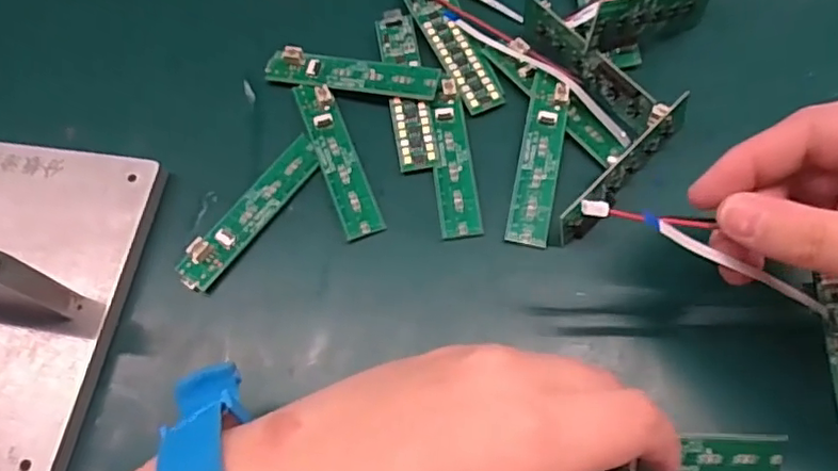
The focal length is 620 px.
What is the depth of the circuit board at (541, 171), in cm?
27.1
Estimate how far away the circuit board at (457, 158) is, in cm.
27.5
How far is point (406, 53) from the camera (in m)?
0.286
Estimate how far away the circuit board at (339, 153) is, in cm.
27.6
